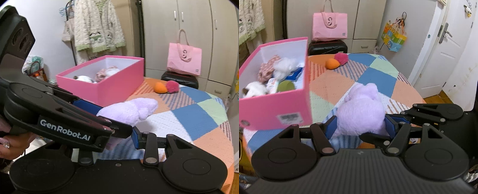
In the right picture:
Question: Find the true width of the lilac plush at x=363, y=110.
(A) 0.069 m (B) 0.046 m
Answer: A

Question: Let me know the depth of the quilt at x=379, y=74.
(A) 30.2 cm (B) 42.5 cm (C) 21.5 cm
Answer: B

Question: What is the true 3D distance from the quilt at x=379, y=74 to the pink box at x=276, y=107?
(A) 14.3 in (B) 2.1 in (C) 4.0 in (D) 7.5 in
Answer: A

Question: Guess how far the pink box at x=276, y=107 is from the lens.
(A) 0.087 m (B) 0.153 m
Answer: B

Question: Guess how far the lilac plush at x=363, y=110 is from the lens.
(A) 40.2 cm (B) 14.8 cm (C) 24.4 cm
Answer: B

